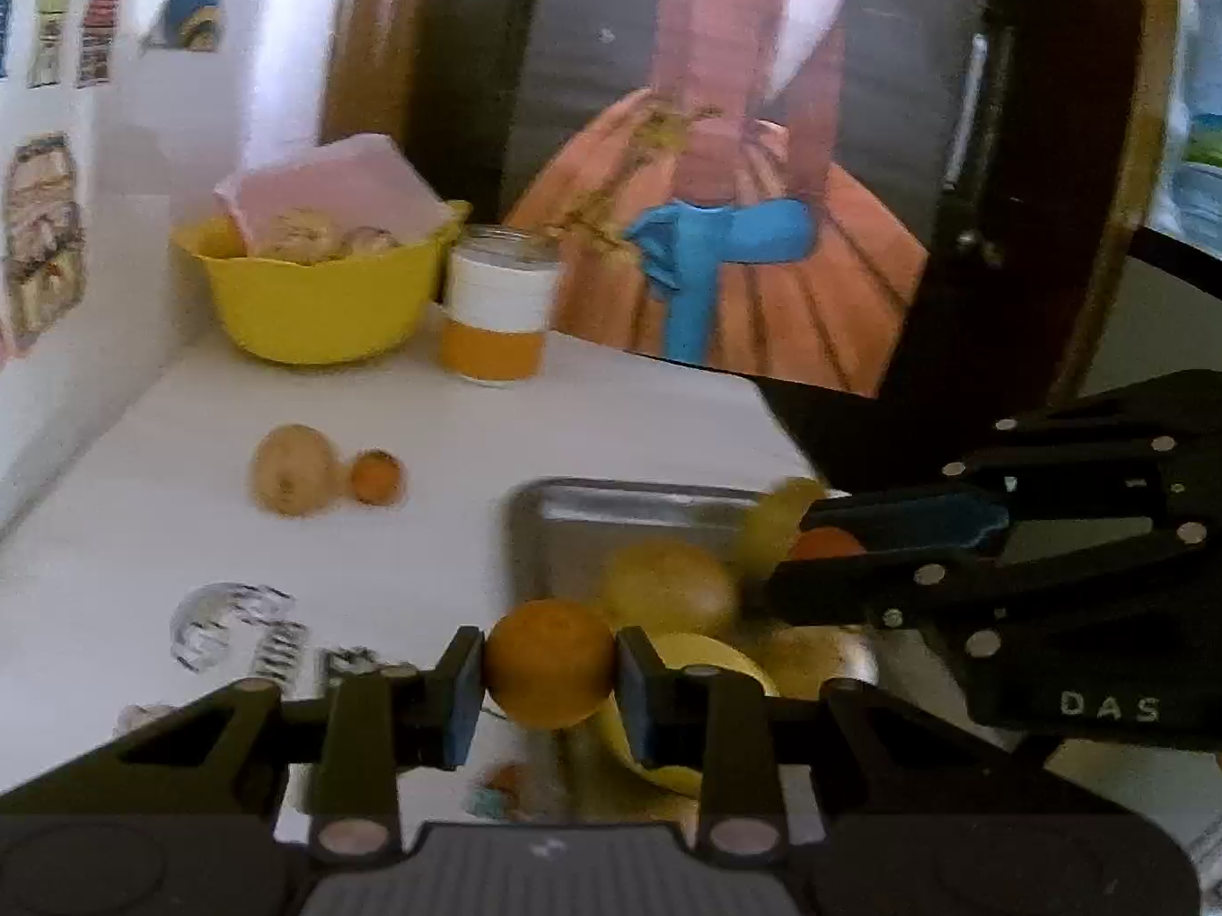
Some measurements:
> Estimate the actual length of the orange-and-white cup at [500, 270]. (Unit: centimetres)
around 11.3 centimetres
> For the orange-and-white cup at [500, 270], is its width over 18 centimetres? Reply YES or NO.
NO
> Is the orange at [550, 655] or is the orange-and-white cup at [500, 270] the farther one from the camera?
the orange-and-white cup
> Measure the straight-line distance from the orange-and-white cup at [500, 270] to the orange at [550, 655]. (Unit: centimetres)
around 34.7 centimetres
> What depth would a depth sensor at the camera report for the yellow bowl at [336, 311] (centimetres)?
around 41.0 centimetres
